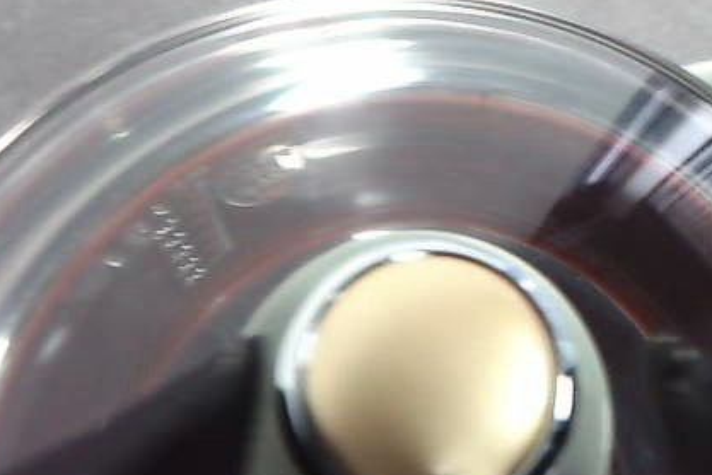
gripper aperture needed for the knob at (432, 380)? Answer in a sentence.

I'd estimate 3.9 centimetres.

